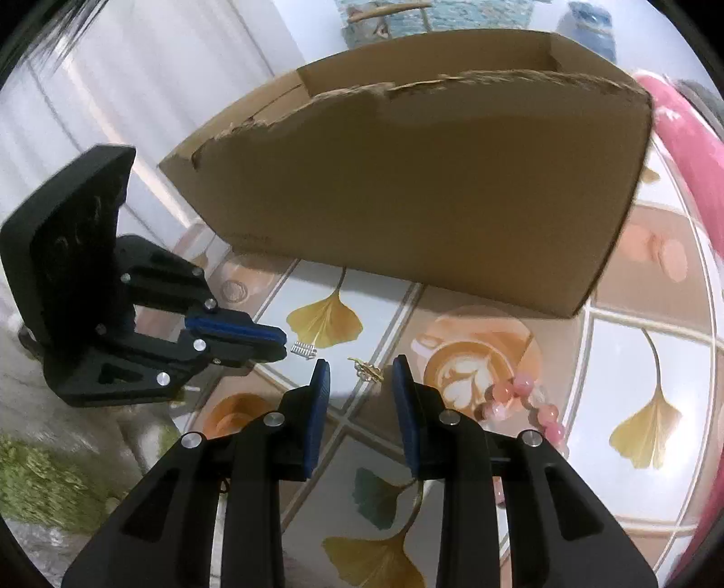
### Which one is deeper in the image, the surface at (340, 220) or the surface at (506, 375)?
the surface at (340, 220)

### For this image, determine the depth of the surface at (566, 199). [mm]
63 mm

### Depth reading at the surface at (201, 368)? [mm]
120 mm

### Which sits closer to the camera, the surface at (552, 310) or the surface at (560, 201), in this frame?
the surface at (560, 201)

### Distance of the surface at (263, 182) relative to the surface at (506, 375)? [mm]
151 mm

